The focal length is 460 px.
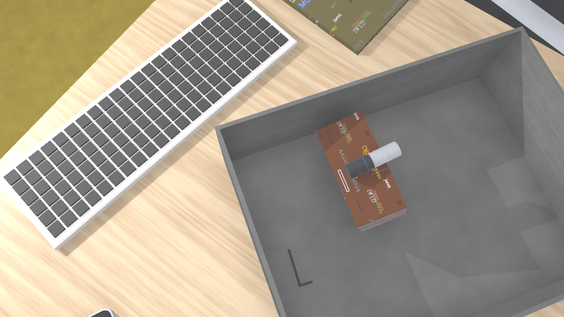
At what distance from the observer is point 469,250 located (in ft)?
1.938

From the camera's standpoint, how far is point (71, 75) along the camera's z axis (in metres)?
1.684

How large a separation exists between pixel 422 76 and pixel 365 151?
134mm

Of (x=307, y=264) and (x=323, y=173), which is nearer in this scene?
(x=307, y=264)

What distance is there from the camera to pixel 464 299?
57.1 cm

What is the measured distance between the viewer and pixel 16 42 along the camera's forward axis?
1.724 m

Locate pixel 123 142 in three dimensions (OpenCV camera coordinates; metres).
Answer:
(-0.213, -0.022, 0.612)

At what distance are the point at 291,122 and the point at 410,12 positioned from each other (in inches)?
11.83

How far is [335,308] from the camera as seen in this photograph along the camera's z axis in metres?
0.563

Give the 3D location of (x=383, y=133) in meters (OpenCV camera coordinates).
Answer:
(0.143, -0.035, 0.642)

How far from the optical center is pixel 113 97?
0.633 m

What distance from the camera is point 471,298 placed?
571mm

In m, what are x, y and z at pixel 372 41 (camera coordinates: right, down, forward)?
(0.137, -0.178, 0.694)

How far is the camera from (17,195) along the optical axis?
1.928 ft

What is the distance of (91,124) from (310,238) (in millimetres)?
334

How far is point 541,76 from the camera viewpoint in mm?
558

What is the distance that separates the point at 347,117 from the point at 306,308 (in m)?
0.240

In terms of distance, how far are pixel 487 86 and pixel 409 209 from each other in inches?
8.81

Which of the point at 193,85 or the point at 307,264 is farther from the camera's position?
the point at 193,85

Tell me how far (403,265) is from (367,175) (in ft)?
0.450
